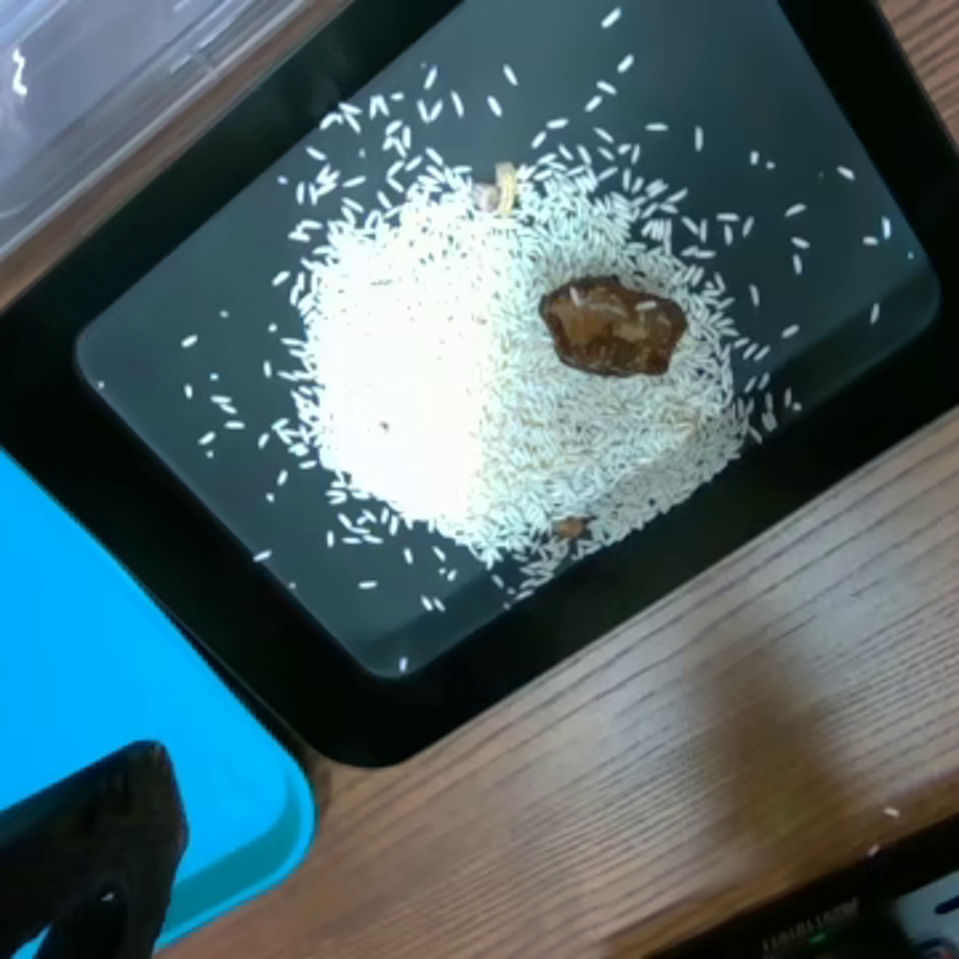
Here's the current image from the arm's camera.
camera to the black tray at <78, 435> distance pls
Report lengths in inches. Roughly is fine. Don't use digits. -> eleven inches
hmm, the black tray at <78, 435>... left of my hand or right? -> left
